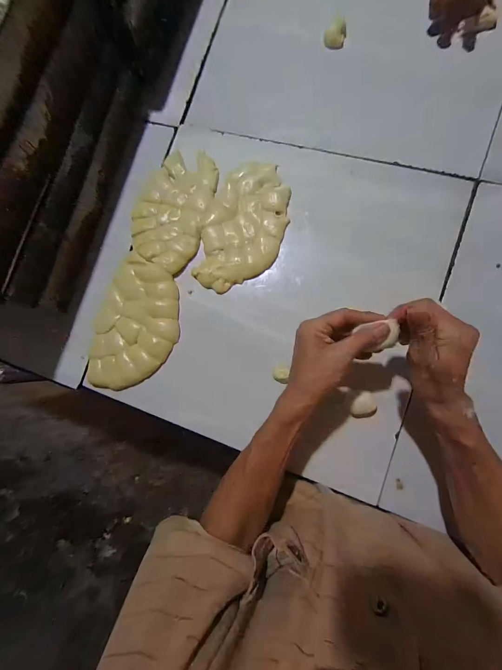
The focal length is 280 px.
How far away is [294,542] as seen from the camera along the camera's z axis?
0.28 m

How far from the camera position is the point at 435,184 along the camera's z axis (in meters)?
0.40

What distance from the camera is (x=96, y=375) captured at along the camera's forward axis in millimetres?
474

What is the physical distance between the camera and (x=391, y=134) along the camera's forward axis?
2.009 ft

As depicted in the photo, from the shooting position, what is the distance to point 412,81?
1.846 ft

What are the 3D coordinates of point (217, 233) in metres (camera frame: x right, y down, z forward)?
(-0.054, -0.166, 0.465)

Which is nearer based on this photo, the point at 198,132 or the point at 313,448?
the point at 313,448

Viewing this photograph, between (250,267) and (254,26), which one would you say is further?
(254,26)

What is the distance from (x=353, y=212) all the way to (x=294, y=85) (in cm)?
43.5

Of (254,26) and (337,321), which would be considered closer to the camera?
(337,321)

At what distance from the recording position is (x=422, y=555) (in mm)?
308

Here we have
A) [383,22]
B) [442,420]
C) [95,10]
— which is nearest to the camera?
[442,420]

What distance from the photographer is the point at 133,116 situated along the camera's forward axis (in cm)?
51.2

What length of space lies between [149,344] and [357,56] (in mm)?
719

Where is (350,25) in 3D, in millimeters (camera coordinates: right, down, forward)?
(200, -619, 569)

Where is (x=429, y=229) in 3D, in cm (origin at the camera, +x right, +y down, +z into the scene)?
(24.0, -14.2, 38.2)

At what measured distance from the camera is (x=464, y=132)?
0.52 m

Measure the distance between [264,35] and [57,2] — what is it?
41.0cm

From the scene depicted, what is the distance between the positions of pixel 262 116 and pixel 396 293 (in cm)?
54.6

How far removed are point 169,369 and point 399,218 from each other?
0.41m

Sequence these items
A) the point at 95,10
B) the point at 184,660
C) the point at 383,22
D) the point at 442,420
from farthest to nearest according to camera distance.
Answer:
the point at 383,22, the point at 95,10, the point at 442,420, the point at 184,660

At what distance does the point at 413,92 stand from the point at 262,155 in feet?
1.20

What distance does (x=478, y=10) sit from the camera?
16.44 inches
